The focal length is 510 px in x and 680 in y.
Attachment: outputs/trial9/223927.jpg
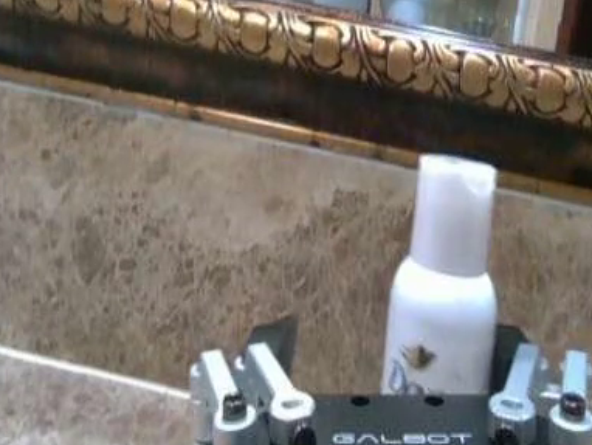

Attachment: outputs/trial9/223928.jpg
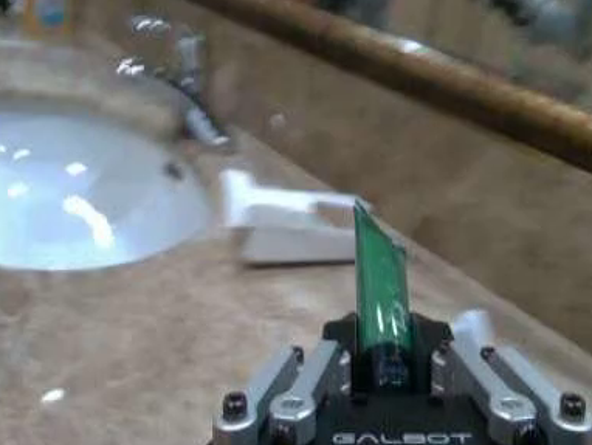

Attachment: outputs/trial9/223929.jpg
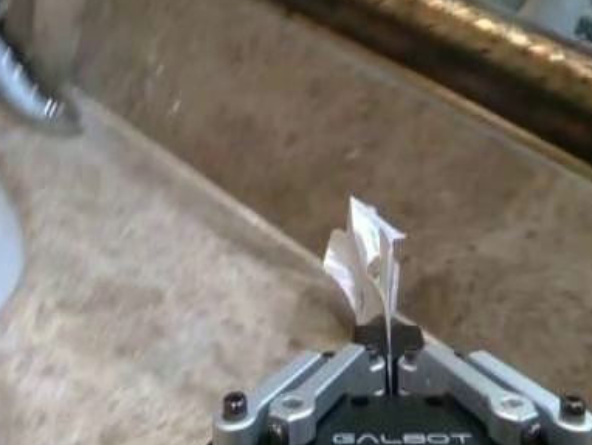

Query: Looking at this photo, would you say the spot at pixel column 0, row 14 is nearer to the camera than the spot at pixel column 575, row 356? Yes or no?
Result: no
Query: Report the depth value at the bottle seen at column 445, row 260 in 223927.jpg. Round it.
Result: 17 centimeters
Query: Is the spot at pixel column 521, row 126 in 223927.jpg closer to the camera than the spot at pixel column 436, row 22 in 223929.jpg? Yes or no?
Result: yes
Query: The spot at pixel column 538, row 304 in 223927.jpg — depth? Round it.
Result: 26 centimeters
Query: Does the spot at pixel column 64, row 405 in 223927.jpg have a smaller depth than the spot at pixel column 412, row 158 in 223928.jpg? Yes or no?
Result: yes
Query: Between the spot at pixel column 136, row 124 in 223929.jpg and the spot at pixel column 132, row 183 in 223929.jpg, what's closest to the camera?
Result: the spot at pixel column 132, row 183 in 223929.jpg
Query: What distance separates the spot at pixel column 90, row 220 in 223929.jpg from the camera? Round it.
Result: 34 centimeters
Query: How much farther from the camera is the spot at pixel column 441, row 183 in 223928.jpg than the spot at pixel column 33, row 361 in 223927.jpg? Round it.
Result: 25 centimeters
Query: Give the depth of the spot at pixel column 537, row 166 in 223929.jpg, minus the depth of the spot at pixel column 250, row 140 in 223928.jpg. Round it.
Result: -48 centimeters
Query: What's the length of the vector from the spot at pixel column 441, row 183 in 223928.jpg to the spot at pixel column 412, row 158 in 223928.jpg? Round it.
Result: 4 centimeters
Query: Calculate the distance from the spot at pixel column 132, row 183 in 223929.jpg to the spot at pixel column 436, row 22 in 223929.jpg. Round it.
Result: 24 centimeters
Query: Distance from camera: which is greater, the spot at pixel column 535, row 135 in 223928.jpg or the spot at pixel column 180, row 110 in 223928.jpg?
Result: the spot at pixel column 180, row 110 in 223928.jpg
